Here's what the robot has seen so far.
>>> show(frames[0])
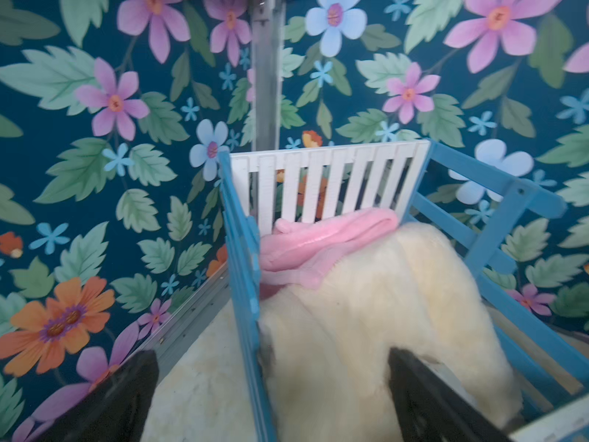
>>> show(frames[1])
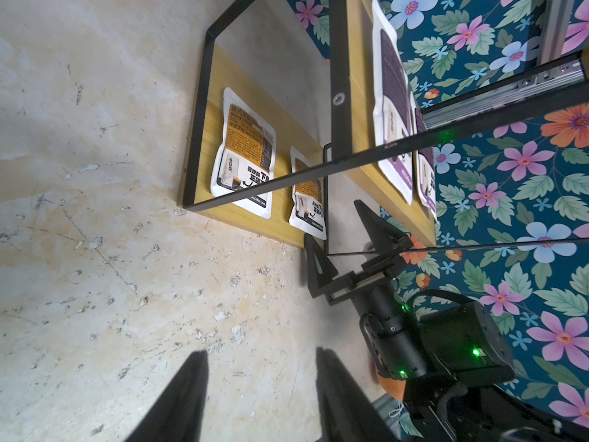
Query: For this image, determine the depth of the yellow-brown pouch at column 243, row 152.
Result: roughly 291 millimetres
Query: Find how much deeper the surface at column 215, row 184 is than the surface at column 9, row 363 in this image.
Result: roughly 127 millimetres
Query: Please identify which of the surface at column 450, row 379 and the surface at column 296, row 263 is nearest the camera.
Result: the surface at column 450, row 379
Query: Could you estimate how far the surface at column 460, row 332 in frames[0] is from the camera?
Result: roughly 280 millimetres
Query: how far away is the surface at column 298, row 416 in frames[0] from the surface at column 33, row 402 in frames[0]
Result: roughly 290 millimetres
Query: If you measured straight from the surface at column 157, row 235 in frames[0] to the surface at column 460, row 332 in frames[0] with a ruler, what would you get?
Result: roughly 383 millimetres
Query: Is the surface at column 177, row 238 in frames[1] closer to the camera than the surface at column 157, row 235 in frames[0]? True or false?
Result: true
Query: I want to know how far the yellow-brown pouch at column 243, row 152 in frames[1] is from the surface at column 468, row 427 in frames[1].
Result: roughly 367 millimetres
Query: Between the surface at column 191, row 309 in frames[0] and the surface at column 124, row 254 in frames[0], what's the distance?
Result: roughly 138 millimetres
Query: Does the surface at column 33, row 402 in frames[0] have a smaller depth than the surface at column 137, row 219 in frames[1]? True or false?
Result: false
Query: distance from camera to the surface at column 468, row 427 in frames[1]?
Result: roughly 279 millimetres
